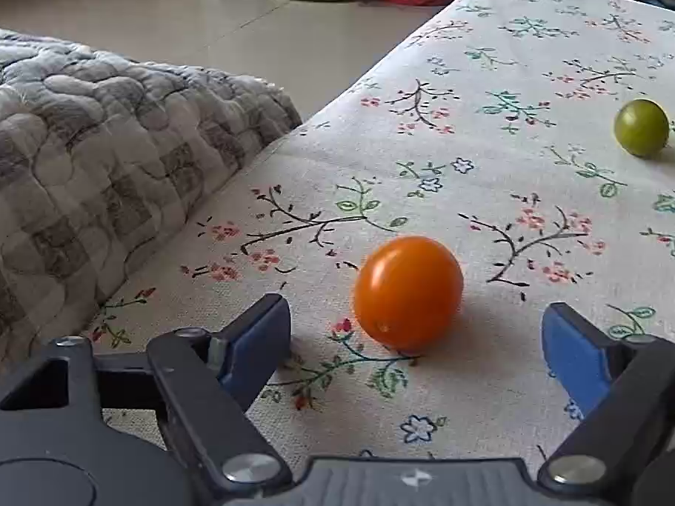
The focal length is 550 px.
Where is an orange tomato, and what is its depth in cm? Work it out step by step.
Position in the image: (408, 291)
Opposite edges: (393, 351), (420, 236)
Size in the image = sqrt((420 - 393)**2 + (351 - 236)**2) = 118 px
Physical size ~ 3.4 cm
Depth = focal length * physical size / size in the image = 550 * 3.4 / 118 = 15.8 cm
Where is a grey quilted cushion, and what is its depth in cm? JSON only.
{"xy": [25, 149], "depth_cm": 14.4}
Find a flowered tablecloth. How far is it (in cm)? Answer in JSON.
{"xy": [544, 90], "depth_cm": 30.1}
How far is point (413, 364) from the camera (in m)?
0.154
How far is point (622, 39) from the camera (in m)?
0.378
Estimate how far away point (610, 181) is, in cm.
23.0
